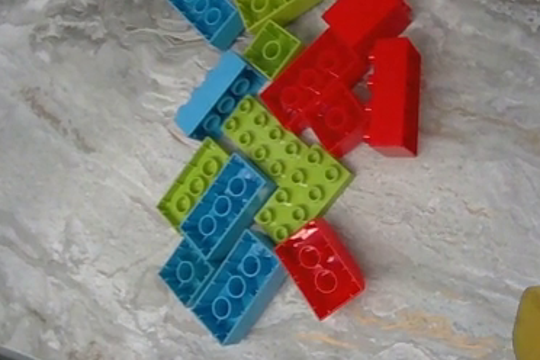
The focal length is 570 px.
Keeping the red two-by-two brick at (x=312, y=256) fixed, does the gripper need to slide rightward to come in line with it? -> Yes.
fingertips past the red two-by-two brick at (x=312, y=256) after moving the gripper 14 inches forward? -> Yes.
